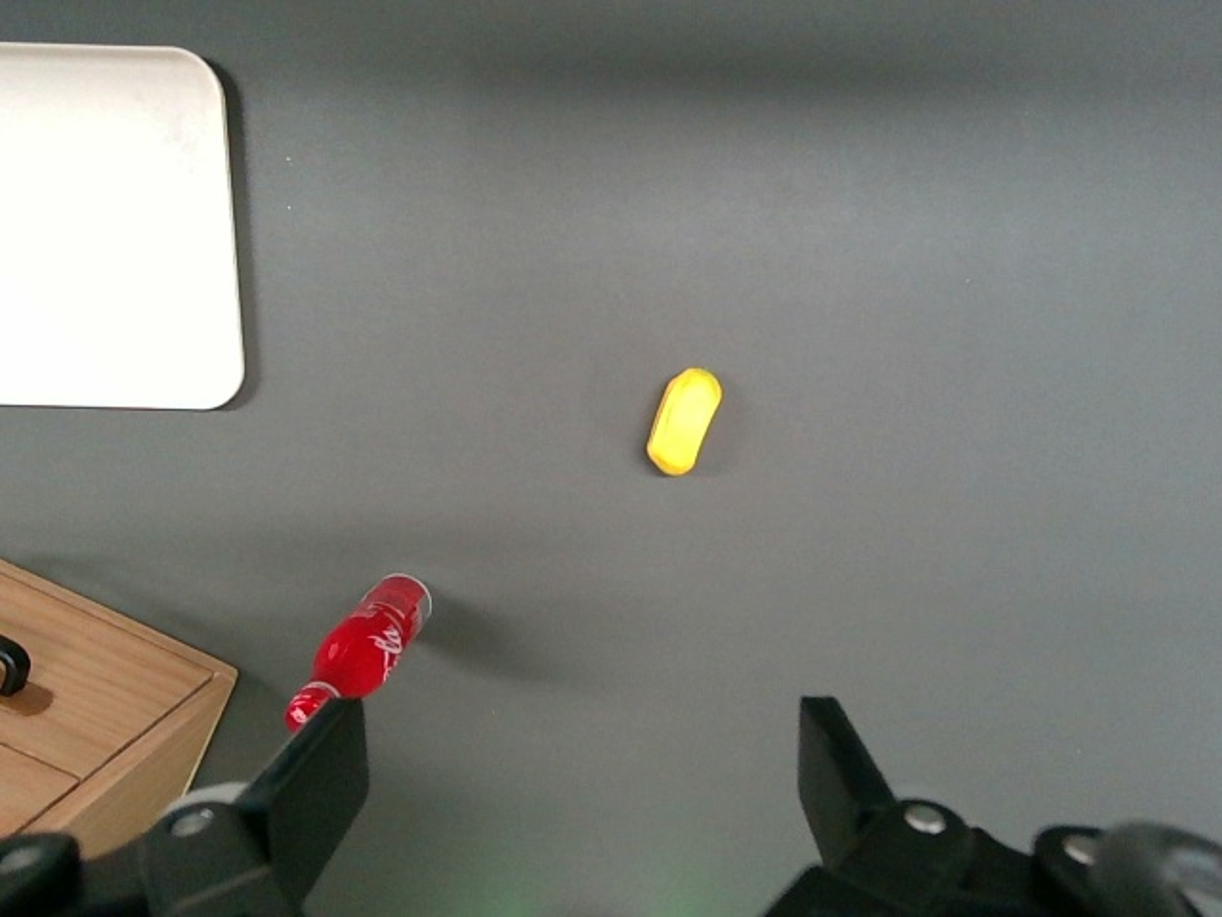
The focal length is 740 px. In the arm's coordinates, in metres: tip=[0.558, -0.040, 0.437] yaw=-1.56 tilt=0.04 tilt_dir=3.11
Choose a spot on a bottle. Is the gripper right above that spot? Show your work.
Bottle: pixel (358, 654)
Spot straight below the gripper: (611, 430)
Offset right in the picture ≈ -0.173 m
Offset up in the picture ≈ -0.134 m
Picture right, in the arm's axes = (cos(yaw), sin(yaw)) = (cos(-1.56), sin(-1.56)) = (0.011, -1.000)
Picture up, in the arm's axes = (-sin(yaw), cos(yaw)) = (1.000, 0.011)
Move = offset right × picture right + offset up × picture up = -0.173 × (0.011, -1.000) + (-0.134) × (1.000, 0.011) = (-0.136, 0.172) m
Goal = tip + move = (0.558, -0.040) + (-0.136, 0.172) = (0.422, 0.132) m
Length of the move = √((-0.136)² + 0.172²) = 0.219 m
Lined up (within 0.02 m)? 0.219 ≥ 0.02, so no
